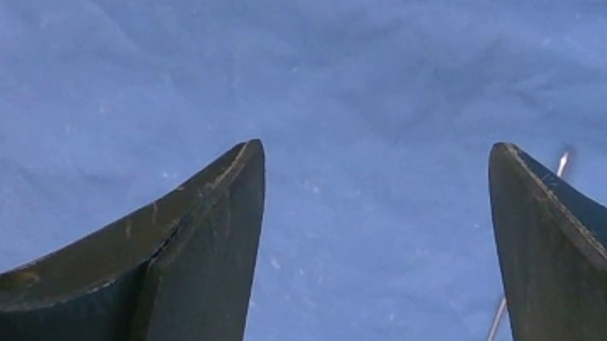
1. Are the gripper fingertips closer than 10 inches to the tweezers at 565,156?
Yes.
